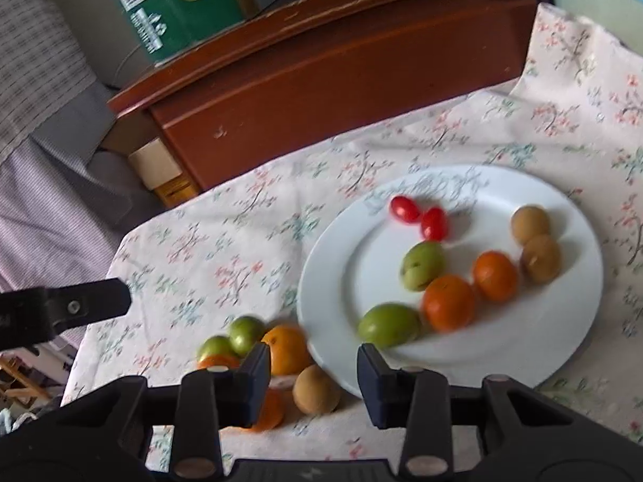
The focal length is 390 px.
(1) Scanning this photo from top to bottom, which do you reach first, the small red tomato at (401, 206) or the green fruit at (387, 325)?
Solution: the small red tomato
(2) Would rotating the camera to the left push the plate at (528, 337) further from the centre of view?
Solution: yes
